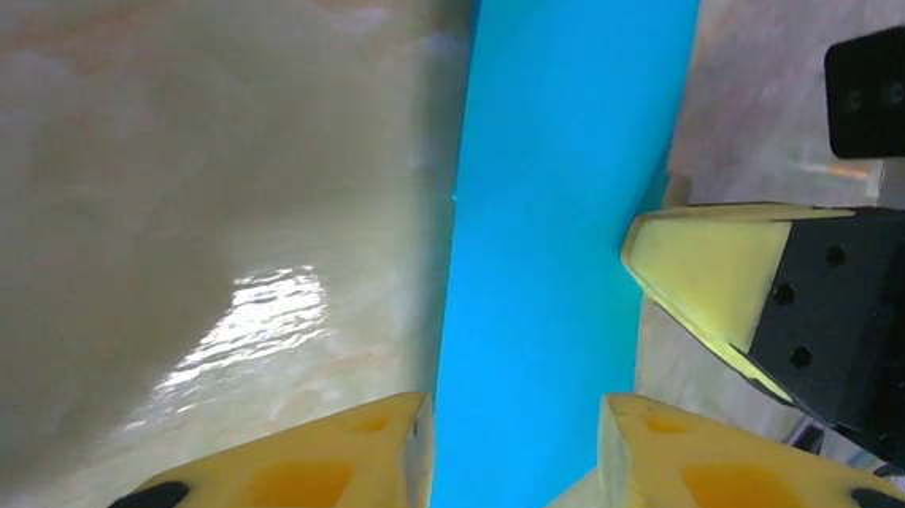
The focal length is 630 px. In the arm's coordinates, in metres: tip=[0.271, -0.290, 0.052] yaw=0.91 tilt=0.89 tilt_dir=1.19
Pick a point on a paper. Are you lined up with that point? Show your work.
Paper: pixel (573, 124)
Going straight down, the gripper lands at: (361, 303)
Offset right in the image: about 0.064 m
Offset up in the image: about 0.026 m
Image right, in the arm's axes = (cos(yaw), sin(yaw)) = (cos(0.91), sin(0.91)) = (0.614, 0.790)
Image up, in the arm's axes = (-sin(yaw), cos(yaw)) = (-0.790, 0.614)
Move = offset right * image right + offset up * image up = 0.064 * (0.614, 0.790) + 0.026 * (-0.790, 0.614) = (0.019, 0.067) m
Target = tip + move = (0.271, -0.290) + (0.019, 0.067) = (0.290, -0.223) m
Length of the move = sqrt(0.019^2 + 0.067^2) = 0.070 m
Lined up (within 0.02 m)? 0.070 >= 0.02, so no
